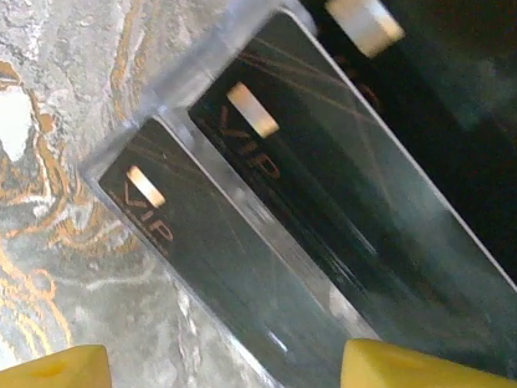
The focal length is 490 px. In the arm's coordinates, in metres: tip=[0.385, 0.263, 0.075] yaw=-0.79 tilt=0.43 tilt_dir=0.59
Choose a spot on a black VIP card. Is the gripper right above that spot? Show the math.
Black VIP card: pixel (154, 180)
Where the gripper would land: (213, 306)
Gap right in the image ≈ -0.014 m
Gap up in the image ≈ 0.035 m
Image right, in the arm's axes = (cos(yaw), sin(yaw)) = (cos(-0.79), sin(-0.79)) = (0.704, -0.710)
Image up, in the arm's axes = (-sin(yaw), cos(yaw)) = (0.710, 0.704)
Move = gap right × image right + gap up × image up = -0.014 × (0.704, -0.710) + 0.035 × (0.710, 0.704) = (0.015, 0.035) m
New position = tip + move = (0.385, 0.263) + (0.015, 0.035) = (0.400, 0.298) m
Length of the move = √(0.015² + 0.035²) = 0.038 m
Lined up (within 0.02 m)? 0.038 ≥ 0.02, so no
